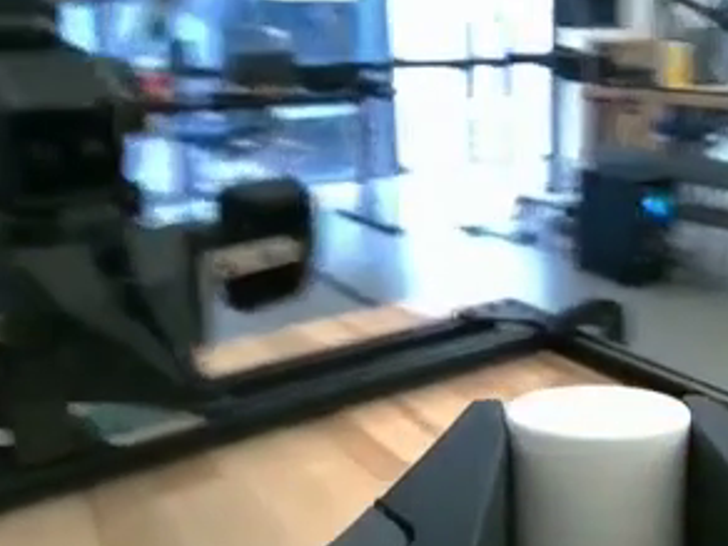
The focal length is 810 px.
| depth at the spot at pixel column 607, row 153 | 366.1 cm |
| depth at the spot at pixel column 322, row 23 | 471.1 cm |
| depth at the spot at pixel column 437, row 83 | 501.9 cm |
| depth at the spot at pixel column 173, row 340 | 29.2 cm |
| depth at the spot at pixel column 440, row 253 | 384.2 cm |
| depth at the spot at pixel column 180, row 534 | 44.0 cm |
